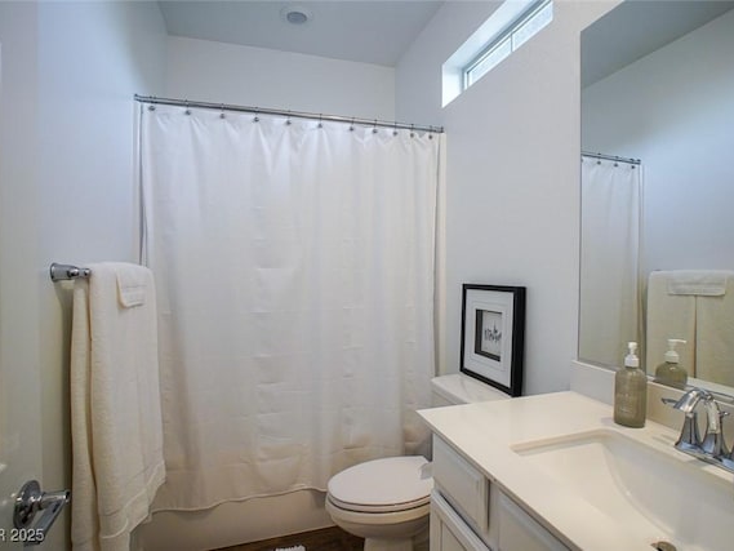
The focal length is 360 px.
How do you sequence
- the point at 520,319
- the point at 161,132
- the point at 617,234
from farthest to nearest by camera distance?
the point at 161,132, the point at 520,319, the point at 617,234

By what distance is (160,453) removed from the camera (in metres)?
1.34

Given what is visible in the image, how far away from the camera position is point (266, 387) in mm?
1770

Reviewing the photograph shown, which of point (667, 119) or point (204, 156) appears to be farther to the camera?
point (204, 156)

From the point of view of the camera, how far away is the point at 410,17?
2.01 m

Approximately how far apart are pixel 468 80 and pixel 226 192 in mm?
1369

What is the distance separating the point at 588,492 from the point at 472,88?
1602 millimetres

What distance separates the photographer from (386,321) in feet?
6.19

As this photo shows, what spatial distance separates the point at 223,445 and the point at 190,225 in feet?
3.40

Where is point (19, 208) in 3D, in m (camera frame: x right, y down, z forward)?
(-0.59, -0.11, 0.65)

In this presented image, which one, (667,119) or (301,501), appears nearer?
(667,119)

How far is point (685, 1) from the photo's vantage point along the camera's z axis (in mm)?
848

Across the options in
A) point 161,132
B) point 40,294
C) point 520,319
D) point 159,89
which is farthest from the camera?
point 159,89

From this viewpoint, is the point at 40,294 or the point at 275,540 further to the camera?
the point at 275,540

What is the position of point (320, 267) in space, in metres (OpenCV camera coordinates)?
(-0.23, -0.04, 1.81)

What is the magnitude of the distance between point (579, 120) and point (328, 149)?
3.74 ft

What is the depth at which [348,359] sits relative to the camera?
6.10 feet

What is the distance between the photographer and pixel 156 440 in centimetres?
132

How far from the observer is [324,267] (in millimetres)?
1816

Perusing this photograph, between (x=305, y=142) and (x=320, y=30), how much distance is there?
2.79 ft

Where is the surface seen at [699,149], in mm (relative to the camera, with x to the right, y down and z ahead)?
(785, -298, 814)

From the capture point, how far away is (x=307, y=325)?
1816mm

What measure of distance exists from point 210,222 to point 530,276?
140cm
